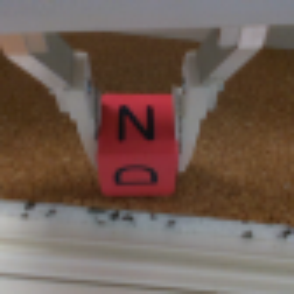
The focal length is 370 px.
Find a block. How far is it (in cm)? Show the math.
Location: (138, 152)
Opposite edges: (99, 145), (176, 145)
Size in pixels = 176 - 99 = 77 px
Physical size: about 3.5 cm
Distance from the camera = focal length * physical size / size in pixels = 370 * 3.5 / 77 = 16.8 cm
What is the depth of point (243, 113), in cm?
24.1
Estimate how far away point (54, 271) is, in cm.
14.7
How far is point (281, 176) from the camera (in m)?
0.184
